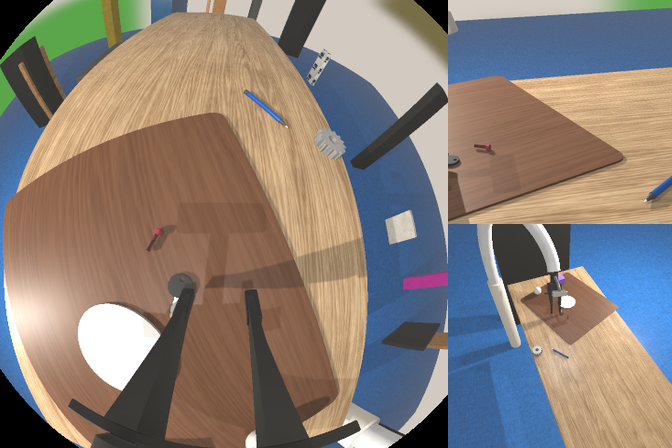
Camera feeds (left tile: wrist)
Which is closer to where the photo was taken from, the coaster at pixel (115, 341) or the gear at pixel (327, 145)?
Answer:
the coaster
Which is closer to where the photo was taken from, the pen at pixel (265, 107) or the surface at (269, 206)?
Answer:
the surface at (269, 206)
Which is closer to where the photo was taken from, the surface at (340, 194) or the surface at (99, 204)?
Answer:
the surface at (99, 204)
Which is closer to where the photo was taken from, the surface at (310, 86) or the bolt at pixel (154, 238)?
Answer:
the bolt at pixel (154, 238)
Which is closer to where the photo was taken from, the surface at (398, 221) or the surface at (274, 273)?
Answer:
the surface at (274, 273)
